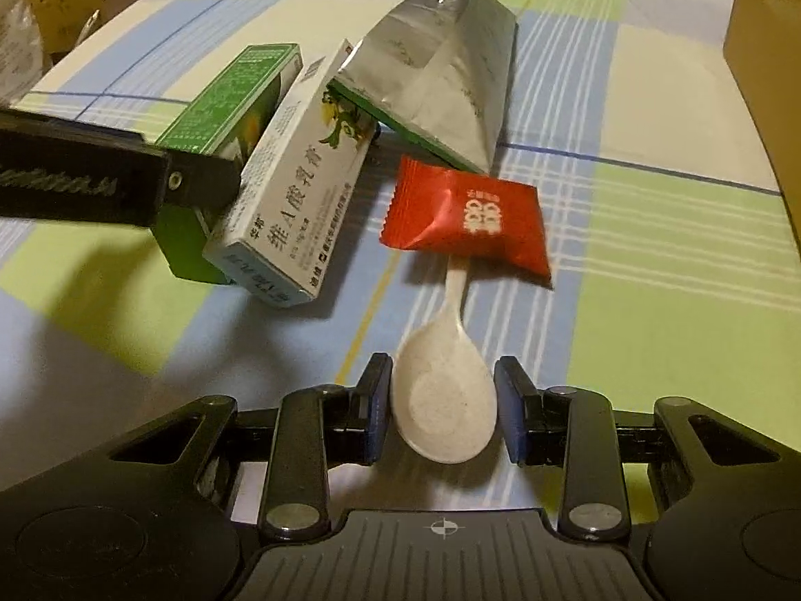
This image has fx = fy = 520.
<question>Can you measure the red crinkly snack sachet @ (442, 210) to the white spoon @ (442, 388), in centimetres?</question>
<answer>It comes to 7.2 cm.</answer>
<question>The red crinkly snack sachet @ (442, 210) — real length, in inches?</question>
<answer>I'd guess 2.4 in.</answer>
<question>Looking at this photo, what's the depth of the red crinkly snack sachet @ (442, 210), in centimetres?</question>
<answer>About 19.0 cm from the camera.</answer>
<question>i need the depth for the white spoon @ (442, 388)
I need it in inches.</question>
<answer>The white spoon @ (442, 388) sits about 5.5 in away.</answer>
